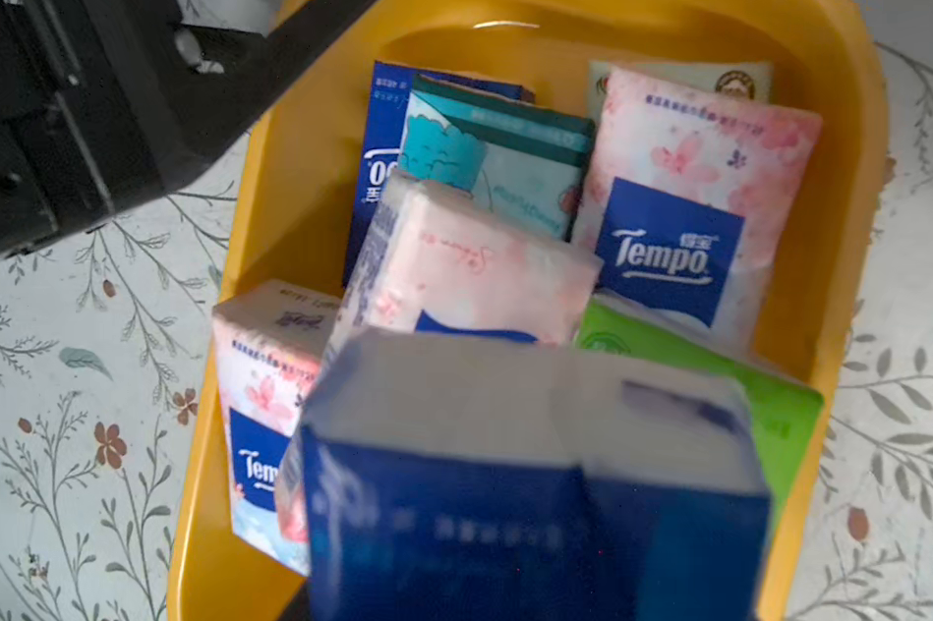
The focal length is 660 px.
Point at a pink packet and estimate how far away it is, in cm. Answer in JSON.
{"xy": [699, 159], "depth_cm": 15.9}
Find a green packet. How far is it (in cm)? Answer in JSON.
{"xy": [620, 327], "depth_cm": 14.4}
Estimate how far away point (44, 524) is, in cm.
29.8
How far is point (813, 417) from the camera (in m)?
0.14
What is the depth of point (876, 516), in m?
0.20
